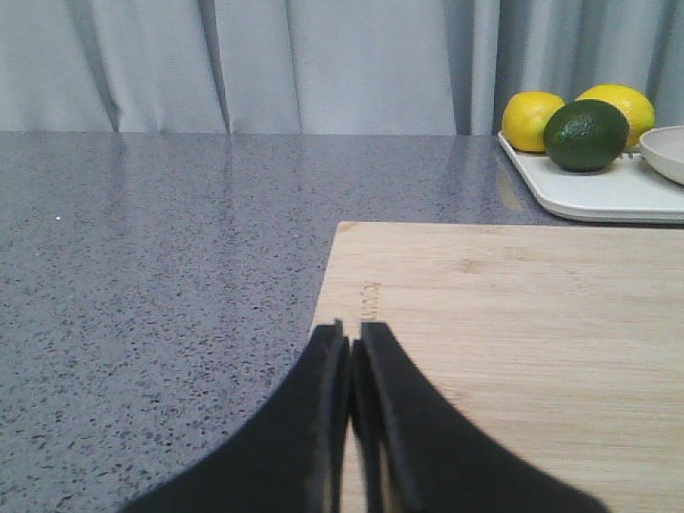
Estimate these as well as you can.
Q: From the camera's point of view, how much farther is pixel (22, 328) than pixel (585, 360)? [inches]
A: 2.1
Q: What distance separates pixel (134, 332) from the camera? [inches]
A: 11.3
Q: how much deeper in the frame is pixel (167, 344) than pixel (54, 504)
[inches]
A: 3.3
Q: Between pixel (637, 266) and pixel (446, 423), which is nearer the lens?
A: pixel (446, 423)
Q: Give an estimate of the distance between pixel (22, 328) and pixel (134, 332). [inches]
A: 2.3
